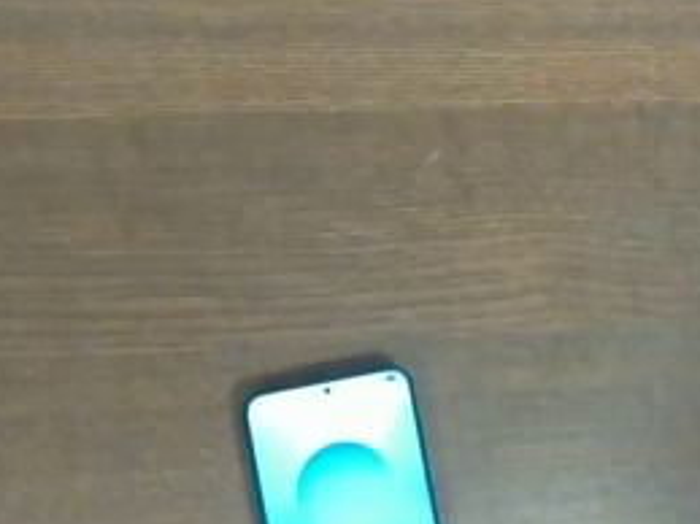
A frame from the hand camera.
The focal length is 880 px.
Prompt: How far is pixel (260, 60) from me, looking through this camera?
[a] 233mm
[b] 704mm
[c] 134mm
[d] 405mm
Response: d

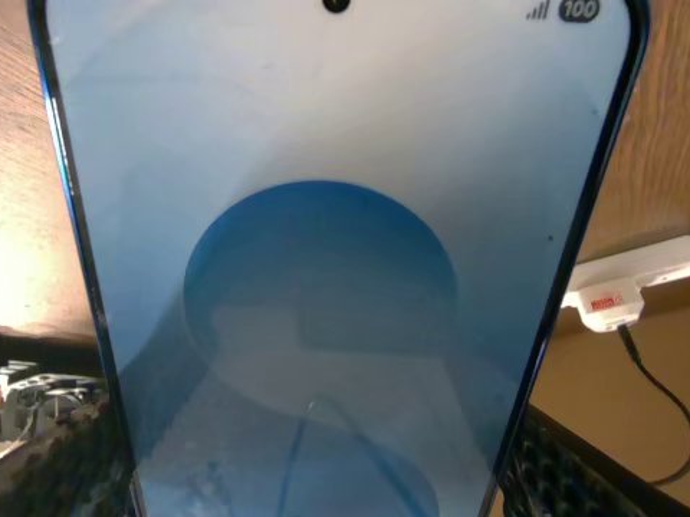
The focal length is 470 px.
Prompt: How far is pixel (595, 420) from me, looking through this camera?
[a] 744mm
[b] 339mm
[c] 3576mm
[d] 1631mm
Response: a

